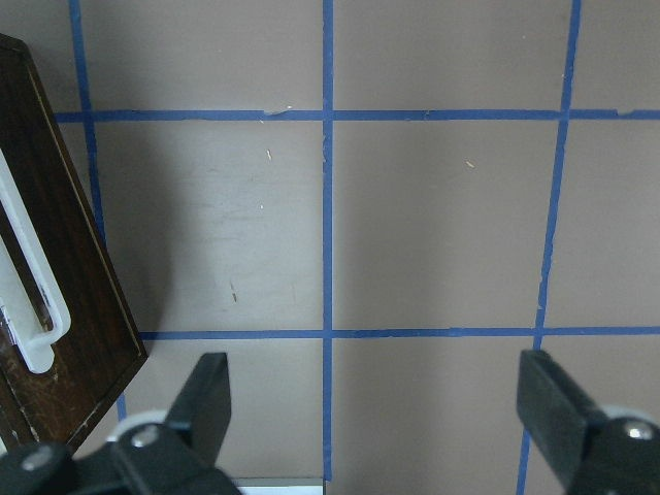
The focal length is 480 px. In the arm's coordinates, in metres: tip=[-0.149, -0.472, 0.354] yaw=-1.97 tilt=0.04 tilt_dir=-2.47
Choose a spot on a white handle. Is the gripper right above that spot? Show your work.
White handle: at (33, 339)
Where the gripper would land: (344, 207)
Error right in the image: about -0.236 m
Error up in the image: about -0.070 m
Image right, in the arm's axes = (cos(yaw), sin(yaw)) = (cos(-1.97), sin(-1.97)) = (-0.389, -0.921)
Image up, in the arm's axes = (-sin(yaw), cos(yaw)) = (0.921, -0.389)
Move = error right * image right + error up * image up = -0.236 * (-0.389, -0.921) + (-0.070) * (0.921, -0.389) = (0.027, 0.245) m
New position = tip + move = (-0.149, -0.472) + (0.027, 0.245) = (-0.122, -0.227) m
Length of the move = sqrt(0.027^2 + 0.245^2) = 0.246 m
Lined up (within 0.02 m)? 0.246 >= 0.02, so no
